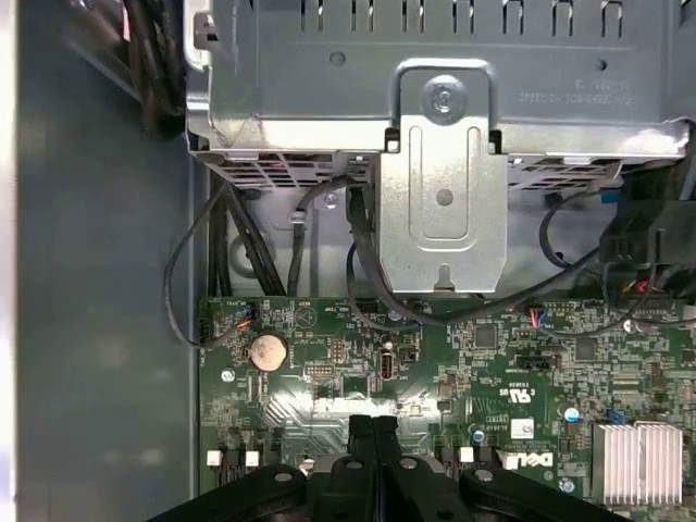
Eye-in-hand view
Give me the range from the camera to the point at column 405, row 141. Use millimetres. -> 162 millimetres.
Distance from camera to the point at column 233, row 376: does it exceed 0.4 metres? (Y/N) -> N.
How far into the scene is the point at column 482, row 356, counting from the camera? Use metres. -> 0.246 metres.
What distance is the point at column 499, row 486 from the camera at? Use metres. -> 0.099 metres.
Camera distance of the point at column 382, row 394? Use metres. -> 0.245 metres.
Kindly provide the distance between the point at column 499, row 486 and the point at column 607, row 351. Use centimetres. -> 18.7 centimetres.
